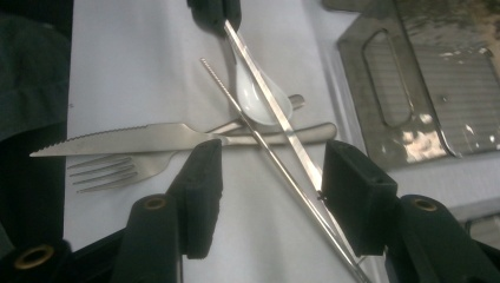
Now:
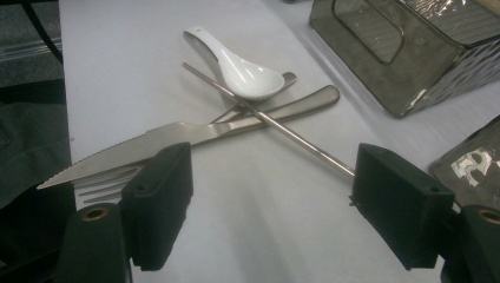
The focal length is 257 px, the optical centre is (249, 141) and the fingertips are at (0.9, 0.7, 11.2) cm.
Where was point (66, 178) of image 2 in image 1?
[61, 152]
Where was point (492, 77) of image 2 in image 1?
[467, 160]
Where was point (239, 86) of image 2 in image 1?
[248, 101]
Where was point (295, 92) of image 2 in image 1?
[298, 118]
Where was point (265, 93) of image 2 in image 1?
[267, 122]
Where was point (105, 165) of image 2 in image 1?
[101, 148]
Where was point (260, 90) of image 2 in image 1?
[264, 116]
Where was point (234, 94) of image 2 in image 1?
[240, 109]
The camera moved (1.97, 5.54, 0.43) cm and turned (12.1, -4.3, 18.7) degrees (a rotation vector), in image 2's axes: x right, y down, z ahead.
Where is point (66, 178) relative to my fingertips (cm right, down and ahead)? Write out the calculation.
In image 1: (61, 152)
Lens distortion: small
Without the rotation = (61, 152) rotated by (-12.1, 4.3, -18.7) degrees = (102, 263)
Disparity in y = 263 - 178 = 85 px
Pixels from centre = 263 - 141 = 122 px
Depth = (focal length * move down - pixels from centre * move ahead) / disparity = (257 * 5.54 - 122 * 0.43) / 85 = (1423.78 - 52.46) / 85 = 1371.32 / 85 = 16.1 cm
Right of the camera = (x - centre x) * depth / focal length = (66 - 249) * 16.1 / 257 = -11.5 cm
Down from the camera = (y - centre y) * depth / focal length = (178 - 141) * 16.1 / 257 = 2.3 cm
From the fingertips = (right, down, depth) - fingertips = (-11.5, 2.3, 16.1) - (0.9, 0.7, 11.2) = (-12.4, 1.6, 4.9) cm
Between the fingers? no
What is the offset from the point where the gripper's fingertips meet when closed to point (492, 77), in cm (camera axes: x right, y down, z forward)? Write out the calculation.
In image 1: (467, 160)
Lens distortion: small
Without the rotation = (467, 160) rotated by (-12.1, 4.3, -18.7) degrees = (507, 137)
Disparity in y = 137 - 77 = 60 px
Pixels from centre = 137 - 141 = -4 px
Depth = (focal length * move down - pixels from centre * move ahead) / disparity = (257 * 5.54 - (-4) * 0.43) / 60 = (1423.78 - (-1.72)) / 60 = 1425.5 / 60 = 23.8 cm
Right of the camera ≈ 22.7 cm
Down from the camera ≈ -6.0 cm
From the fingertips = (right, down, depth) - fingertips = (22.7, -6.0, 23.8) - (0.9, 0.7, 11.2) = (21.8, -6.7, 12.6) cm
Between the fingers? no
